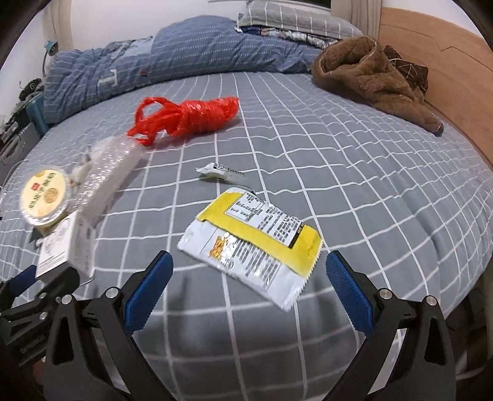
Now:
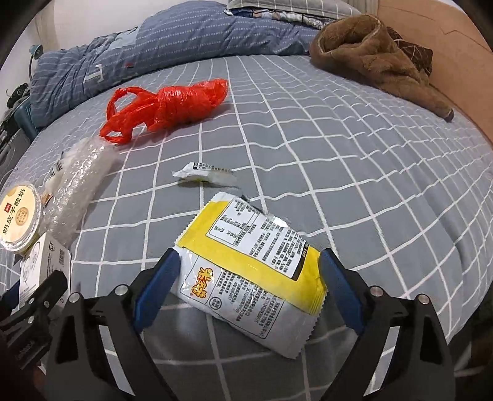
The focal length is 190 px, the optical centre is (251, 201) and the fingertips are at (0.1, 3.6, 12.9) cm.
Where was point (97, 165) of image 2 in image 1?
[127, 159]
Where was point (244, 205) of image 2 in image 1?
[253, 197]
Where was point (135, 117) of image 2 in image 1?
[160, 124]
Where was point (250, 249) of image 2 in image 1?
[258, 225]
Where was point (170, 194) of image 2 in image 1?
[191, 187]
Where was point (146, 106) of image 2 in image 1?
[171, 115]
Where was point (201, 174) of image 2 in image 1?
[218, 173]
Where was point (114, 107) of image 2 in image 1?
[142, 113]
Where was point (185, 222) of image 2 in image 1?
[205, 208]
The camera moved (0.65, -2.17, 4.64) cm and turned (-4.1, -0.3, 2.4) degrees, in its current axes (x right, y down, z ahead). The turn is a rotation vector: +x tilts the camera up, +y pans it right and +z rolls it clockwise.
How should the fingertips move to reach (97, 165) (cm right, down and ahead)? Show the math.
In image 1: (127, 159)
Lens distortion: too large to triangulate
Estimated depth ≈ 15.6 cm
Right of the camera ≈ -16.9 cm
Down from the camera ≈ -4.0 cm
From the fingertips = (right, down, depth) - fingertips = (-16.9, -4.0, 15.6) - (0.1, 3.6, 12.9) = (-17.0, -7.6, 2.7) cm
Between the fingers? no
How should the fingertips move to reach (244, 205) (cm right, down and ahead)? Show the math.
In image 1: (253, 197)
Lens distortion: small
With the camera's turn undone = (253, 197) rotated by (4.1, 0.3, -2.4) degrees = (254, 183)
Shift in y = 183 - 205 = -22 px
Pixels from centre = 183 - 201 = -18 px
Depth = (focal length * move down - pixels from centre * move ahead) / shift = (190 * (-2.17) - (-18) * 4.64) / (-22) = (-412.3 - (-83.52)) / (-22) = -328.78 / (-22) = 14.9 cm
Right of the camera = (x - centre x) * depth / focal length = (244 - 251) * 14.9 / 190 = -0.5 cm
Down from the camera = (y - centre y) * depth / focal length = (205 - 201) * 14.9 / 190 = 0.3 cm
From the fingertips = (right, down, depth) - fingertips = (-0.5, 0.3, 14.9) - (0.1, 3.6, 12.9) = (-0.6, -3.3, 2.0) cm
Between the fingers? no
